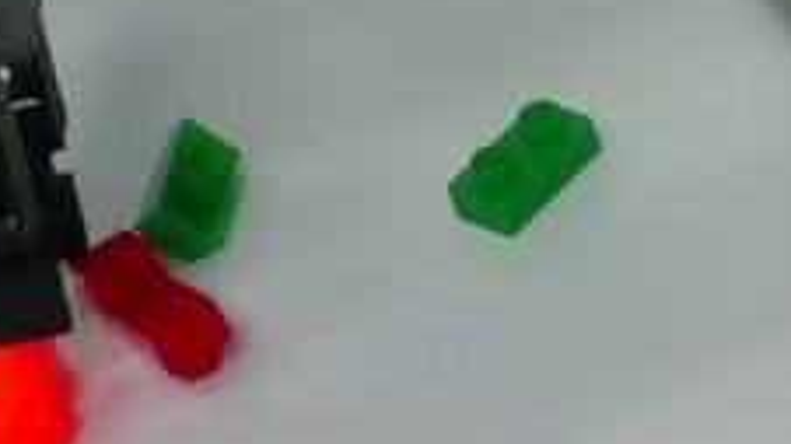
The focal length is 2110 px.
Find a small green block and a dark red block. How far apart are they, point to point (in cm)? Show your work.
Small green block: at (190, 183), depth ≈ 47.3 cm
Dark red block: at (155, 309), depth ≈ 43.4 cm
Difference in the image plane ≈ 2.3 cm
Depth difference = 47.3 − 43.4 = 3.9 cm
Distance = √(difference in the image plane² + depth difference²) = √(2.3² + 3.9²) = 4.5 cm
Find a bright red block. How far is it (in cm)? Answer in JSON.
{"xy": [1, 407], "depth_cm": 42.1}
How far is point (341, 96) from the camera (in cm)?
50.2
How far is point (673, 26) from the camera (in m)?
0.483
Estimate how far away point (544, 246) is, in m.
0.435
